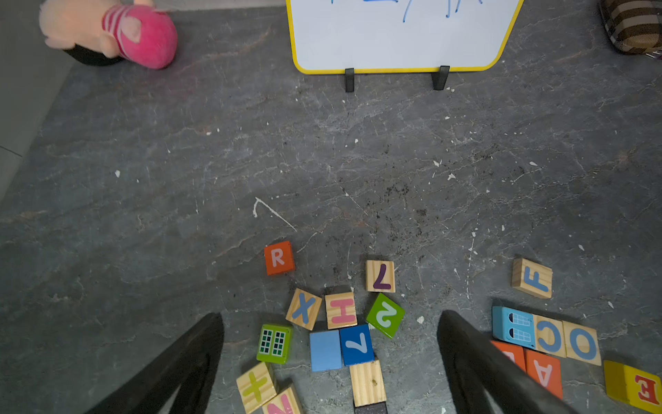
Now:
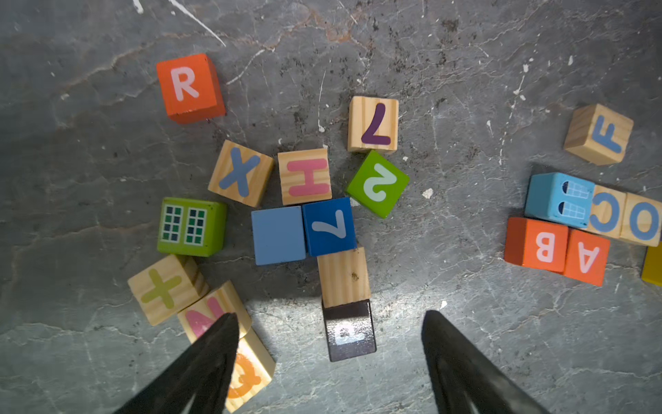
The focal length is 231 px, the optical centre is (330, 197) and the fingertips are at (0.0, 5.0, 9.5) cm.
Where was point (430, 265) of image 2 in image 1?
[429, 376]
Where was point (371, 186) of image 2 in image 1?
[381, 317]
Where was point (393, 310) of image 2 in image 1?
[405, 413]
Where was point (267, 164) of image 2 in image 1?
[319, 302]
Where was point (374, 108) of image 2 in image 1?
[379, 267]
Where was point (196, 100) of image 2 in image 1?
[282, 266]
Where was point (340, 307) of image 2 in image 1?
[366, 407]
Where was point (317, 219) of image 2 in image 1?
[348, 339]
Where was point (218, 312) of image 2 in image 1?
[287, 406]
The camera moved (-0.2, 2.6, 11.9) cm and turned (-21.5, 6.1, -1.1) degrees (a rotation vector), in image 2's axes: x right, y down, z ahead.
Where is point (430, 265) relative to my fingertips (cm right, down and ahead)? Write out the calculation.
Match in image 1: (429, 376)
Lens distortion: small
Corrected for the turn = (429, 376) rotated by (21.5, -6.1, 1.1) degrees = (385, 262)
Disparity in x = 385 - 430 = -45 px
Pixels from centre = 385 - 330 = 55 px
Depth = (focal length * move right - pixels from centre * move ahead) / disparity = (231 * (-0.2) - 55 * 11.9) / (-45) = (-46.2 - 654.5) / (-45) = -700.7 / (-45) = 15.6 cm
Right of the camera ≈ 6.8 cm
Down from the camera ≈ 4.3 cm
From the fingertips = (right, down, depth) - fingertips = (6.8, 4.3, 15.6) - (0.0, 5.0, 9.5) = (6.8, -0.7, 6.1) cm
Between the fingers? no
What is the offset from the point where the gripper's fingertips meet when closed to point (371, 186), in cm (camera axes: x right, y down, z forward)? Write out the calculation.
Match in image 1: (381, 317)
Lens distortion: small, but non-square pixels can throw off triangulation
Depth ≈ 14.1 cm
Right of the camera = (x - centre x) * depth / focal length = (371 - 330) * 14.1 / 231 = 2.5 cm
Down from the camera = (y - centre y) * depth / focal length = (186 - 197) * 14.1 / 231 = -0.7 cm
From the fingertips = (right, down, depth) - fingertips = (2.5, -0.7, 14.1) - (0.0, 5.0, 9.5) = (2.5, -5.7, 4.6) cm
Between the fingers? no
